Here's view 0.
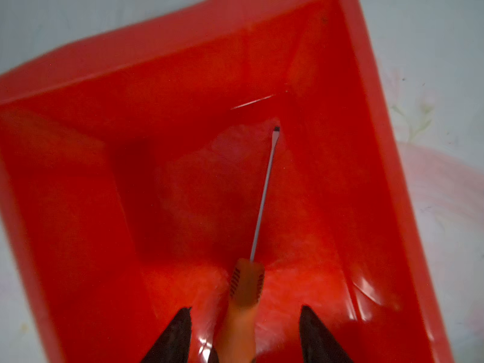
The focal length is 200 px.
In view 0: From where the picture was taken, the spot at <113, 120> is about 0.098 m away.
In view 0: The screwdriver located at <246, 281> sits 0.107 m from the camera.
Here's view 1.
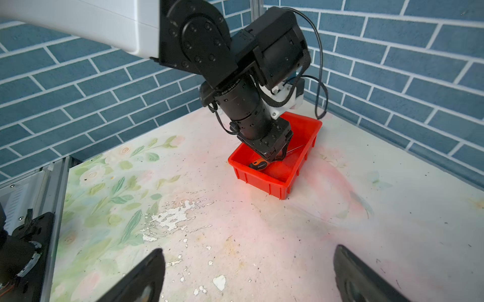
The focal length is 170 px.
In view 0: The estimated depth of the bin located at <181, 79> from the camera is 0.088 m.
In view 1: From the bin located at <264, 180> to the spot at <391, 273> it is 0.222 m.
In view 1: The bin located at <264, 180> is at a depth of 0.311 m.
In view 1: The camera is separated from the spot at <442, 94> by 0.316 m.
